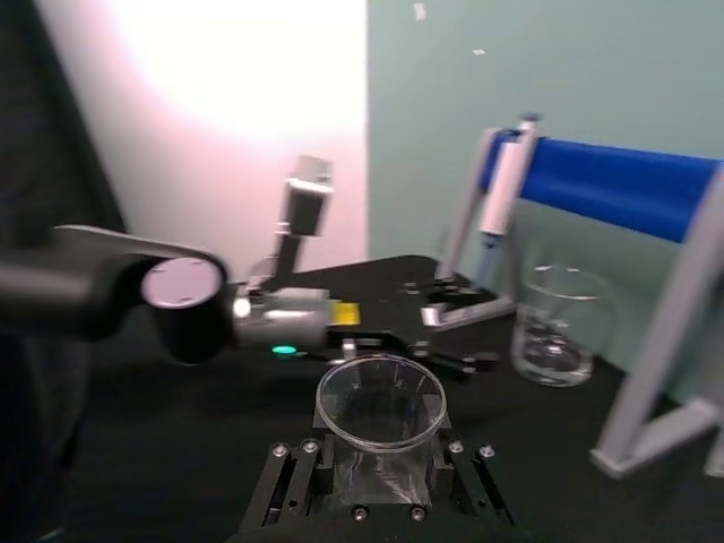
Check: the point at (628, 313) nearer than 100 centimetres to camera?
yep
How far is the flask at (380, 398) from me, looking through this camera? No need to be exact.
Approximately 18 centimetres.
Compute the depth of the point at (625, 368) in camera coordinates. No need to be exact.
About 54 centimetres.
